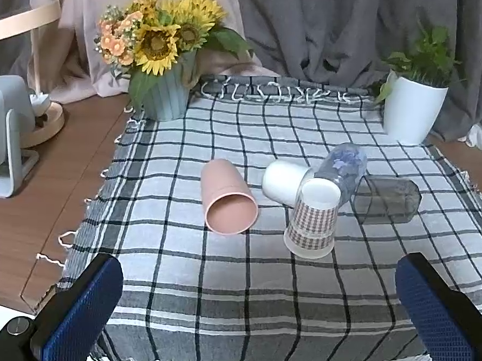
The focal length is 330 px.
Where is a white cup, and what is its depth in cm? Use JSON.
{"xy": [285, 181], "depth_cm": 48.4}
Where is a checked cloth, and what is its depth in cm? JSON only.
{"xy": [209, 281], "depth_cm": 39.1}
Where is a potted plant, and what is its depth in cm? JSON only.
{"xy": [417, 103], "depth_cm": 63.9}
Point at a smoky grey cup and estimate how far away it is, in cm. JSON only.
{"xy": [388, 200], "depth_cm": 46.0}
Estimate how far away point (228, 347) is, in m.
0.352
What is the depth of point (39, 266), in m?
0.374
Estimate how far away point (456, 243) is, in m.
0.463
